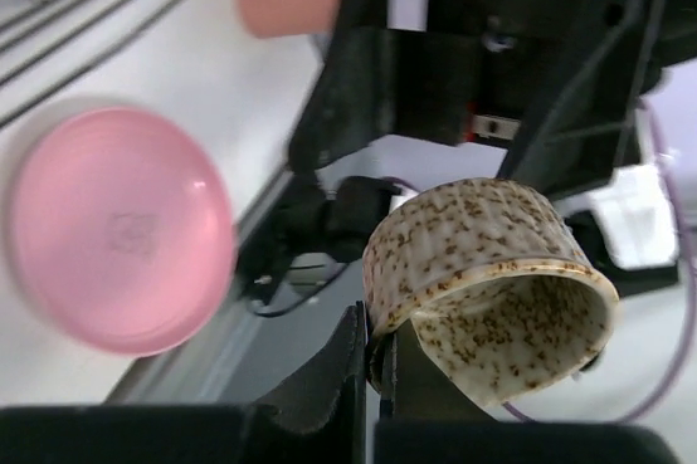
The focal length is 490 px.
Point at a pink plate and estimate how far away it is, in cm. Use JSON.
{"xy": [121, 233], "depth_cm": 40.2}
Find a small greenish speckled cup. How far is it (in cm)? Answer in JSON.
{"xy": [476, 260], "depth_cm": 11.4}
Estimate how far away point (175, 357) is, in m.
0.451
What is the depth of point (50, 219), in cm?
34.8
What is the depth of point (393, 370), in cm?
9.6
